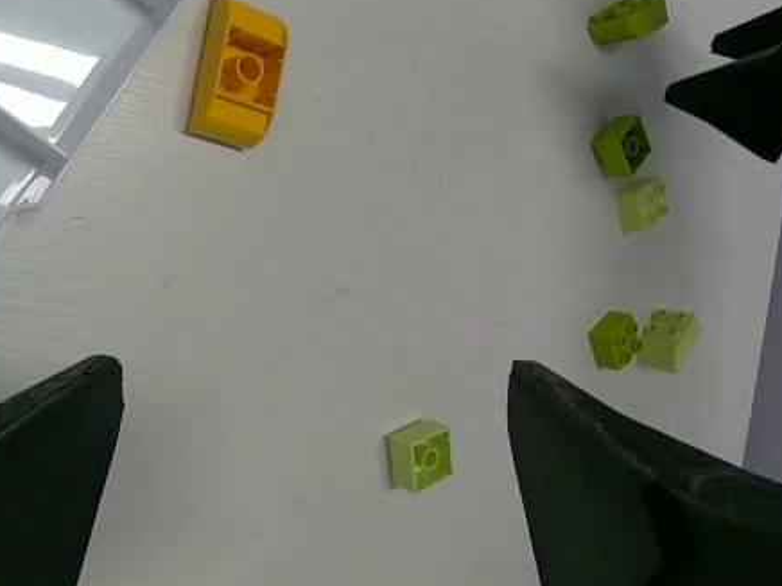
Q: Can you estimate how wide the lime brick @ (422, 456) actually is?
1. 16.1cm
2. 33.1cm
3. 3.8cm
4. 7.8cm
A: 3
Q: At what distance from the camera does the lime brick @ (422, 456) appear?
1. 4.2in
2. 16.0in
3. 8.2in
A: 2
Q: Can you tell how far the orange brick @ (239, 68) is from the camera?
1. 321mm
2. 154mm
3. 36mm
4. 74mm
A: 1
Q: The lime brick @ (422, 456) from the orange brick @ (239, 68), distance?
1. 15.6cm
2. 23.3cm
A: 2
